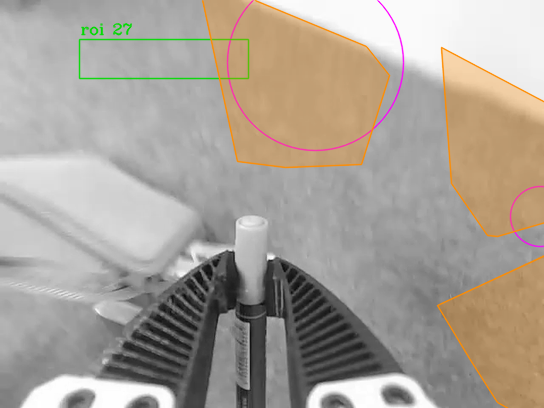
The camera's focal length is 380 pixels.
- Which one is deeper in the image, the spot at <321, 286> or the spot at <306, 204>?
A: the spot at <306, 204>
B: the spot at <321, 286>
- A
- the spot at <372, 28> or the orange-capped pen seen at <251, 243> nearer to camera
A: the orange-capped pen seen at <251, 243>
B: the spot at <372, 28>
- A
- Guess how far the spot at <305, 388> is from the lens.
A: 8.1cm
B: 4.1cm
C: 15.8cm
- A
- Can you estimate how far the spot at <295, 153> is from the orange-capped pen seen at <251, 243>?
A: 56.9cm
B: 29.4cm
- B
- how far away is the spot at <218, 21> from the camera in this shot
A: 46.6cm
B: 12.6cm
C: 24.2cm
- A
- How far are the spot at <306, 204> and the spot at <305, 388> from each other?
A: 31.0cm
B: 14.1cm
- A
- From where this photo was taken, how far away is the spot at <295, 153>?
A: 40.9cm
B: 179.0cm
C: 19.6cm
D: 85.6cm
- A
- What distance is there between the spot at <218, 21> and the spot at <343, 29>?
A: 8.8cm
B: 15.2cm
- B
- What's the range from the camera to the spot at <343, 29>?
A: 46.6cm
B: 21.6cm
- A
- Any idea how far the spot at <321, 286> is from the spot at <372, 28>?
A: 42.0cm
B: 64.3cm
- A
